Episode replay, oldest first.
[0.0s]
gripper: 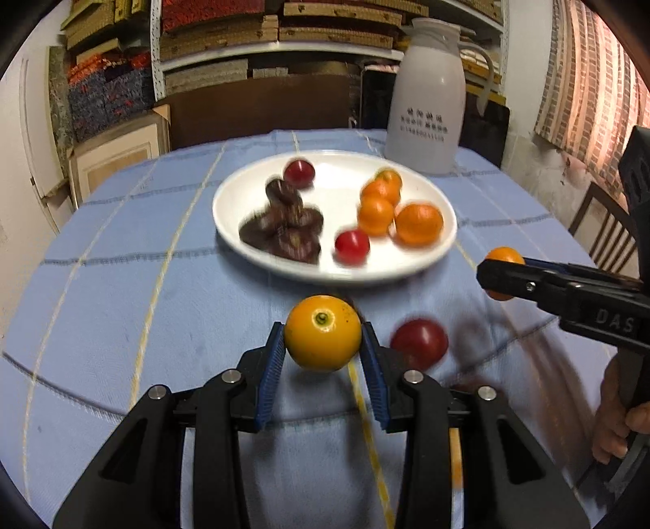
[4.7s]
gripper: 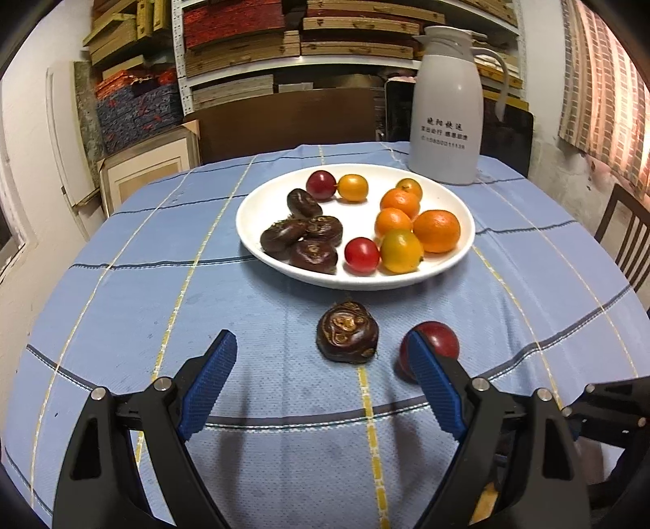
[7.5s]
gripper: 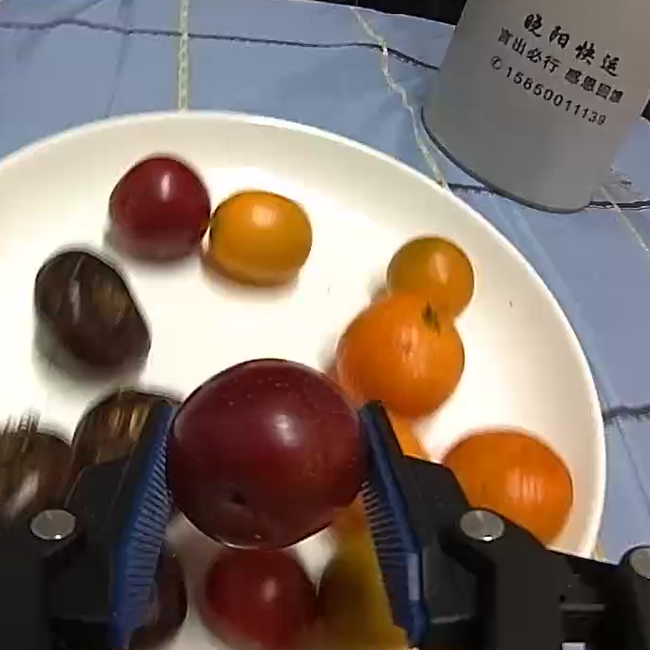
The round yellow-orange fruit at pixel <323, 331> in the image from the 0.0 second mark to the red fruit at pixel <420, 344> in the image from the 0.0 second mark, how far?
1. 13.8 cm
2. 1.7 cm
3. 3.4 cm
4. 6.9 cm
4
